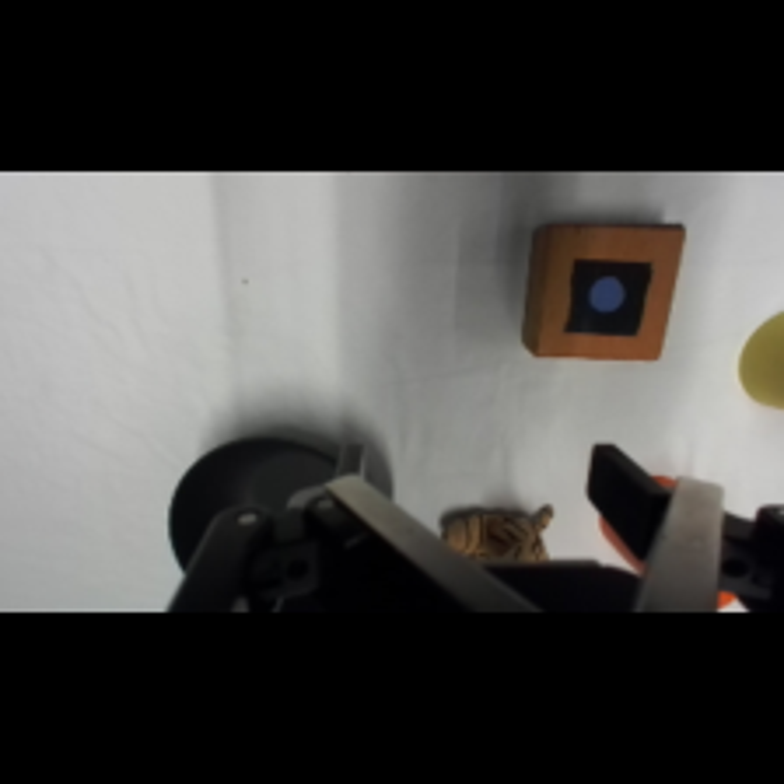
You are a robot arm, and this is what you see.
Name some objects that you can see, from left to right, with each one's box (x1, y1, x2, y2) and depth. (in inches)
black bowl: [168, 438, 340, 570], 14.6 in
brown tiger figurine: [441, 508, 553, 564], 13.3 in
orange wooden box: [522, 224, 686, 360], 10.9 in

